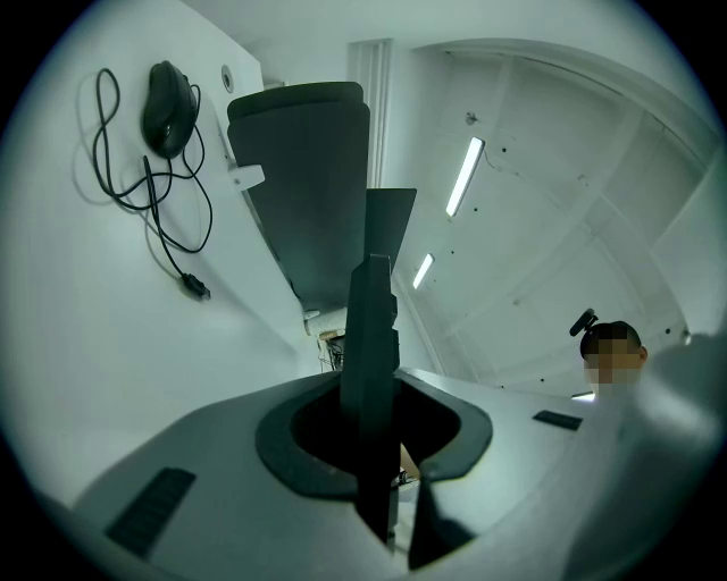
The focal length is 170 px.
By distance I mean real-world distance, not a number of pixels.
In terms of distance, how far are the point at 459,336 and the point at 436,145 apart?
4362 mm

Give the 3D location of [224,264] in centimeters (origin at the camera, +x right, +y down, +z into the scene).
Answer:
(-19.5, -2.8, 19.6)

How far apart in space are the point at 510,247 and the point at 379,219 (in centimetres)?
282.2

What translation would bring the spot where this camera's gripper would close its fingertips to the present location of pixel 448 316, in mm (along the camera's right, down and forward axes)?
(2194, 780, 4214)

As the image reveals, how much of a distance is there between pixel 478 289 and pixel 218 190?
153.26 inches

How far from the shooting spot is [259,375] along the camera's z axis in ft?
0.720

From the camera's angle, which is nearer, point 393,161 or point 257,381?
point 257,381

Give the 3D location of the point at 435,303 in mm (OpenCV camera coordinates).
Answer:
(2005, 533, 4744)

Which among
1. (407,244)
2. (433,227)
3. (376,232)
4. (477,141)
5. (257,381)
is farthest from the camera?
(407,244)

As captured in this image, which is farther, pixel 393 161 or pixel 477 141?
pixel 393 161

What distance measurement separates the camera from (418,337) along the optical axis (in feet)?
14.872

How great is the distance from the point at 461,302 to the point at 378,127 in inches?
154.48

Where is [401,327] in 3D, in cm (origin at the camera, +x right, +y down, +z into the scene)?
(99.3, 119.2, 469.4)

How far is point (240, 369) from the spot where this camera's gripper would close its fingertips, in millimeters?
189

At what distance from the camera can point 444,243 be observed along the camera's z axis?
3725 mm

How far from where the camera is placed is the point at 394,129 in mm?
2342

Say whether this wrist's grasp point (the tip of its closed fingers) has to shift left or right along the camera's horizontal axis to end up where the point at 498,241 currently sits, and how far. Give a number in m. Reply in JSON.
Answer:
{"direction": "right", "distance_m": 2.217}

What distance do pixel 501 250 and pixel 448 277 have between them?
163.0 centimetres

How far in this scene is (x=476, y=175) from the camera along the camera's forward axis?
2.330m

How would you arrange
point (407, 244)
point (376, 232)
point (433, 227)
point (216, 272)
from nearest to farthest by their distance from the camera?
point (216, 272) < point (376, 232) < point (433, 227) < point (407, 244)

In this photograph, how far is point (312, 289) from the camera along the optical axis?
1.989 feet

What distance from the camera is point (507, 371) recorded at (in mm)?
2598

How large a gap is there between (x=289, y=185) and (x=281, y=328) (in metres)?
0.312

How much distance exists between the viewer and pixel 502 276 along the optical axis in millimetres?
2521

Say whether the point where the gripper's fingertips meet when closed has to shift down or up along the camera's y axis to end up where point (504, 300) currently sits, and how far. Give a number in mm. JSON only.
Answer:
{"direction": "down", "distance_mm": 214}

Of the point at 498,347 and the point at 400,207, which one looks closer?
the point at 400,207

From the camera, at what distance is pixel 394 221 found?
61.4 cm
